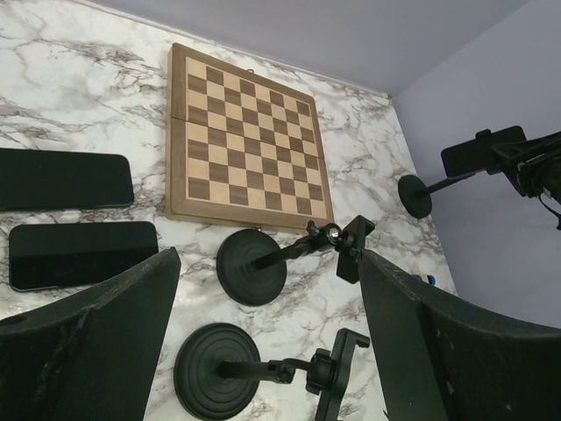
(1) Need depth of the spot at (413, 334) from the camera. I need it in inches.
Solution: 3 inches
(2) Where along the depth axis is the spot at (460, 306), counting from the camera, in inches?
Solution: 3 inches
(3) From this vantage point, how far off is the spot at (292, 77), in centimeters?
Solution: 72 centimeters
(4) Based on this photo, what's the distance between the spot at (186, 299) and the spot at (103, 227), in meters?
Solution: 0.13 meters
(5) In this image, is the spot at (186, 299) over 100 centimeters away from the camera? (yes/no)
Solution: No
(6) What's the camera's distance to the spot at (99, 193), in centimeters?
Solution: 41 centimeters
